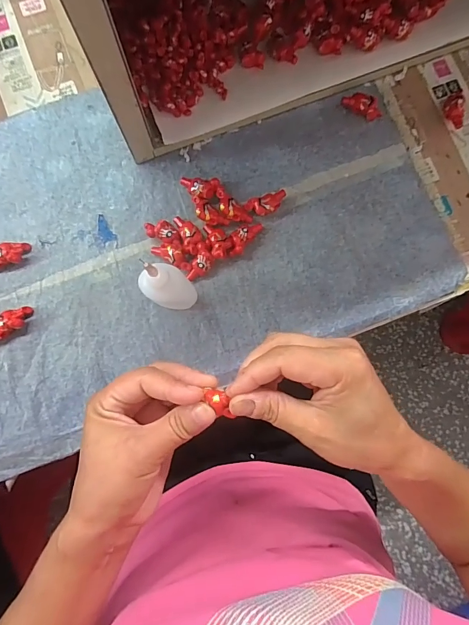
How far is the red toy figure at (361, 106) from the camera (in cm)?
34.7
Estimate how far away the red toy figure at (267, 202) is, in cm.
33.4
